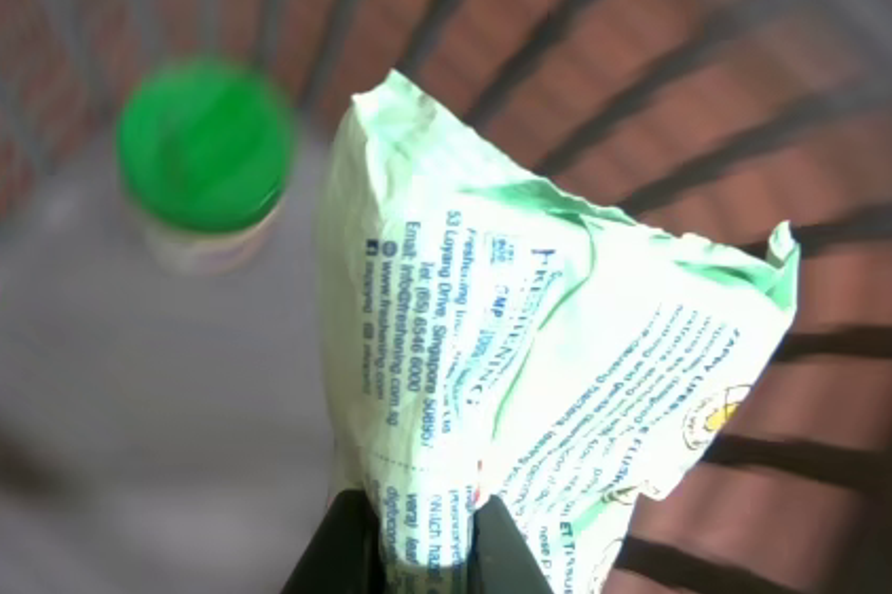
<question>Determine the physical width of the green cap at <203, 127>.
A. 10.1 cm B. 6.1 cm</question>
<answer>B</answer>
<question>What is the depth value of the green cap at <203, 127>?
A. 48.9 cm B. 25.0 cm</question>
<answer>B</answer>
